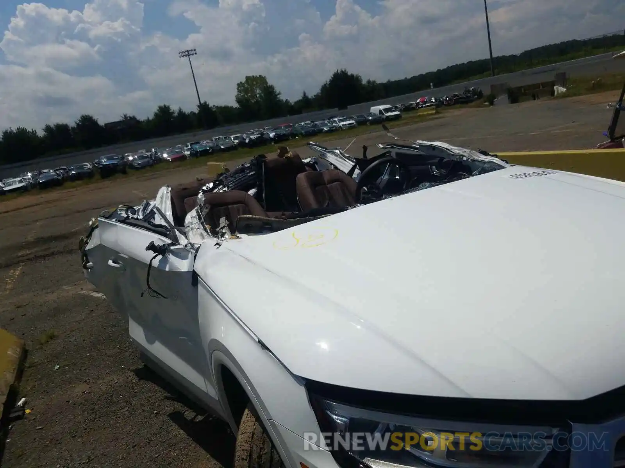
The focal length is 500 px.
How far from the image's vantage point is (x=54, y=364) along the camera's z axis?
480 centimetres

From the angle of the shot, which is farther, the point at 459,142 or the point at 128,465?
the point at 459,142

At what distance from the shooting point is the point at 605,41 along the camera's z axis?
67.4 meters

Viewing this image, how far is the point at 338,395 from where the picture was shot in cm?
154

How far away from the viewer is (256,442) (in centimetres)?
194

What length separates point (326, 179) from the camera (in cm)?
401

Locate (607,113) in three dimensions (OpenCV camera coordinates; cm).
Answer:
(1173, -480, 1994)

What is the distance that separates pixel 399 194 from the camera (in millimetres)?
3215

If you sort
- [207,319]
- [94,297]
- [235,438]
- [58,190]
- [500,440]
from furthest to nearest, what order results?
[58,190] → [94,297] → [235,438] → [207,319] → [500,440]

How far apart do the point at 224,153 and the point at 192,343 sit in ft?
129

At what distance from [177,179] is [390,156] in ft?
73.5

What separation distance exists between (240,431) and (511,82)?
56.2 m

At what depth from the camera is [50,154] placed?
66.8 meters

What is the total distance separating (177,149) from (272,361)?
44.4m

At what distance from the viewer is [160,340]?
9.80 ft

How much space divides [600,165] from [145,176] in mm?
30855

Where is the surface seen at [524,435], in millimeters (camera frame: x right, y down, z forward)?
(583, 555, 1374)

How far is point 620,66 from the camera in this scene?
4112 centimetres

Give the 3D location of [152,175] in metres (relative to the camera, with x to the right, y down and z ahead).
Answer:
(-10.65, -3.90, 33.25)

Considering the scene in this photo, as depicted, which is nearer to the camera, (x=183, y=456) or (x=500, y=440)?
(x=500, y=440)

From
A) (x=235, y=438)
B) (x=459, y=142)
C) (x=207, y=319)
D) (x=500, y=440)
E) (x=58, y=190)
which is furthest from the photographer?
(x=58, y=190)

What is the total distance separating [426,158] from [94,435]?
10.7ft

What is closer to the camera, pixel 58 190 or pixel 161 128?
pixel 58 190
